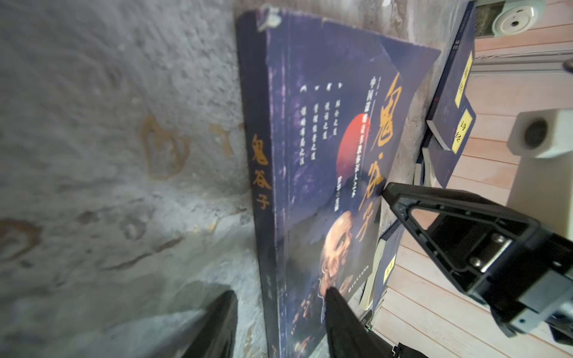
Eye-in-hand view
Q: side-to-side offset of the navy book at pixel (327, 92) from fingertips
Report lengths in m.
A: The arm's lateral step to align the jaws with the navy book at pixel (327, 92) is 0.018 meters right.
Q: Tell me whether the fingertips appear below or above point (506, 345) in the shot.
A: The fingertips appear above point (506, 345) in the shot.
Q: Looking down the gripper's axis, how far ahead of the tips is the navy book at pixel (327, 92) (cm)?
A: The approach depth from the fingertips to the navy book at pixel (327, 92) is about 2.1 centimeters.
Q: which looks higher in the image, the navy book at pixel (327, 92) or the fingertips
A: In the image, the navy book at pixel (327, 92) appears higher than the fingertips.
